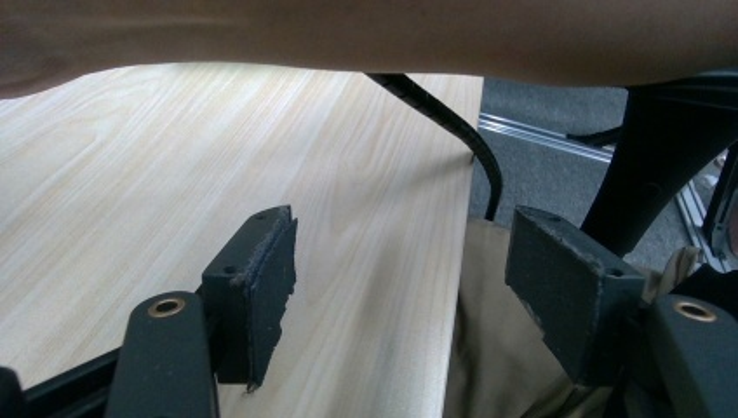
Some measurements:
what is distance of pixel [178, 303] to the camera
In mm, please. Approx. 66 mm.
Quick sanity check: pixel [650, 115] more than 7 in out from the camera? Yep.
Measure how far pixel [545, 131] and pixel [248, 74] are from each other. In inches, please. Approx. 52.2 in.
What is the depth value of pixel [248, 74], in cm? Approx. 28.9 cm.
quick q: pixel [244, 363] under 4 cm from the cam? Nope.
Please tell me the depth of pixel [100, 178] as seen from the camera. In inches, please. Approx. 8.3 in.
